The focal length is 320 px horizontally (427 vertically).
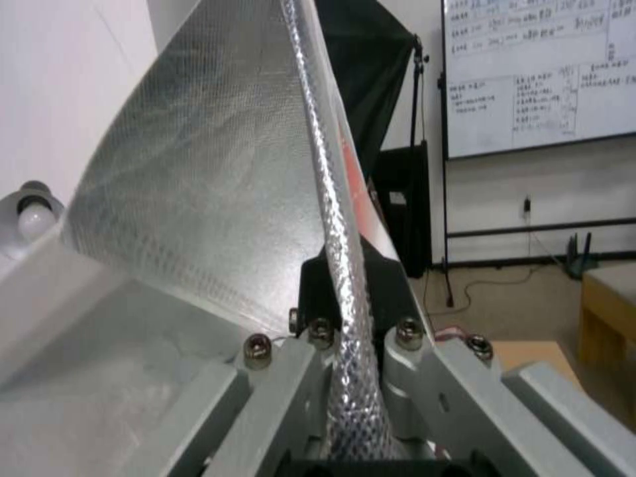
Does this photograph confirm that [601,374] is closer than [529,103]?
Yes

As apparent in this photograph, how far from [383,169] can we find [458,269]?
91.8 cm

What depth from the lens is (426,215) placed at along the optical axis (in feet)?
8.65

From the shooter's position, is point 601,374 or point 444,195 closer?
point 601,374

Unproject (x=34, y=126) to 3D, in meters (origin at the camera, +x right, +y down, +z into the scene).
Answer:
(-0.820, -0.245, 0.916)

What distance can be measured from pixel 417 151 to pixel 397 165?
0.19 meters

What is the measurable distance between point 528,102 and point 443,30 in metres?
0.67

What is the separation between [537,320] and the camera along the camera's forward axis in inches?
80.98

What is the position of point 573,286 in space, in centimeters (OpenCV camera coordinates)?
(184.2, 25.1, 230.2)

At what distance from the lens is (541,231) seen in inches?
100.67

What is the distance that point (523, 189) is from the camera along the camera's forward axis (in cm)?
254.1

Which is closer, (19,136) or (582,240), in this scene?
(19,136)

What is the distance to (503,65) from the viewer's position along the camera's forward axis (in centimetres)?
210.7

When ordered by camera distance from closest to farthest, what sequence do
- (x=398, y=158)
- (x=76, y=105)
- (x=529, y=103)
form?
(x=76, y=105) → (x=529, y=103) → (x=398, y=158)

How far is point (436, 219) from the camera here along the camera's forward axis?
104.47 inches

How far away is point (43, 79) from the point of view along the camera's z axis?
87.0cm

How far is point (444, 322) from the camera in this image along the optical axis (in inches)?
85.85

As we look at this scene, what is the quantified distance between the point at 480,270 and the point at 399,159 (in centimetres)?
98.3

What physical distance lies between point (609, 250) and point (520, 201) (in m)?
0.69

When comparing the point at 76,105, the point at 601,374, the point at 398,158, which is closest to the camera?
the point at 76,105

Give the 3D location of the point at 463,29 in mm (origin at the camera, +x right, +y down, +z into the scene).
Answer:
(955, -1046, 2104)

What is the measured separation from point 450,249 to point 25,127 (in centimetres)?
272.5

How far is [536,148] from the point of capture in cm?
220.8
